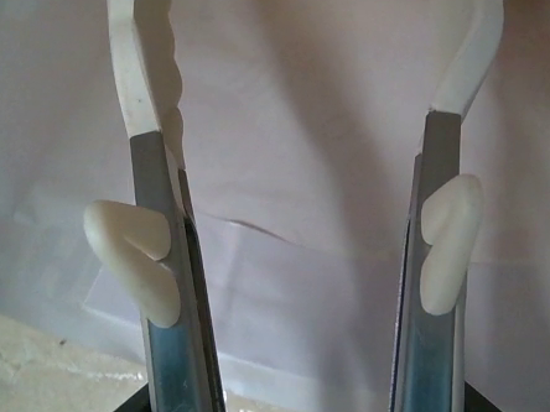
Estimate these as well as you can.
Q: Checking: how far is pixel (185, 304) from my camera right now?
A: about 3 inches
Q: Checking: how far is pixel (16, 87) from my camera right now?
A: about 10 inches
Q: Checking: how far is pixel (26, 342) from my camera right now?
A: about 9 inches
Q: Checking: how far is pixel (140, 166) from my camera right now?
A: about 4 inches
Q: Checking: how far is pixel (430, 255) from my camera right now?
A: about 3 inches
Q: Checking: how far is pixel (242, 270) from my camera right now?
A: about 8 inches
